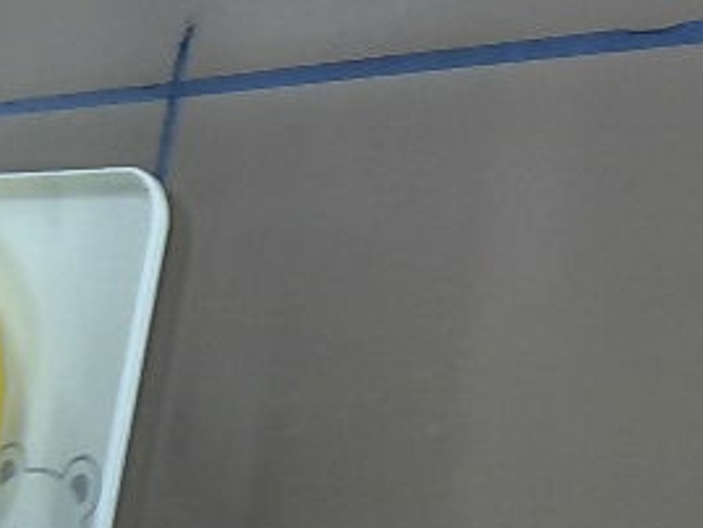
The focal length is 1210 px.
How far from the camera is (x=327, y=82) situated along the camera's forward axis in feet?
1.995

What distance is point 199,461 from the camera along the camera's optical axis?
615 mm

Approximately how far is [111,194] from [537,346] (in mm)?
308

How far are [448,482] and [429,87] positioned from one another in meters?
0.181

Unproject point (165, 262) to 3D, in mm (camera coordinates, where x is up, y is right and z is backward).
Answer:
(1, -98, -665)

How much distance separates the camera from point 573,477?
1.544ft

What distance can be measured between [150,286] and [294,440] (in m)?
0.134

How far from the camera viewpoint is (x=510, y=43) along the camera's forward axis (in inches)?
21.00

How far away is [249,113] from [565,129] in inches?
7.92

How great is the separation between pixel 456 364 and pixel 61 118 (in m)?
0.352

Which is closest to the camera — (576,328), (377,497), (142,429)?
(576,328)

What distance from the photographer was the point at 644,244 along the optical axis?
46.8 centimetres

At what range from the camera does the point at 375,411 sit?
54.6 centimetres

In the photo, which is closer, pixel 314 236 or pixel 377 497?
pixel 377 497

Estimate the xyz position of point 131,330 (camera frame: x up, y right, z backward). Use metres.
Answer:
(-0.035, -0.115, -0.660)

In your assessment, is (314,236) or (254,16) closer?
(314,236)

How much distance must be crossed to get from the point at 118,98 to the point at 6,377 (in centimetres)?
17.6

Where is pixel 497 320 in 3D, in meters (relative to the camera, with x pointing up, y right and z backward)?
(-0.024, 0.062, -0.509)

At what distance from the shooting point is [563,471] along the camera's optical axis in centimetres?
47.5

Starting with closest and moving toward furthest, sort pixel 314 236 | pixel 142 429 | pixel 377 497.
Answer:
pixel 377 497 → pixel 314 236 → pixel 142 429

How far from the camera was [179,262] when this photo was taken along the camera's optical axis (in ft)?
2.155

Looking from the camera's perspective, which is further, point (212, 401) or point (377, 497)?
point (212, 401)

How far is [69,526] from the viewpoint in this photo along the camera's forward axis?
671 mm
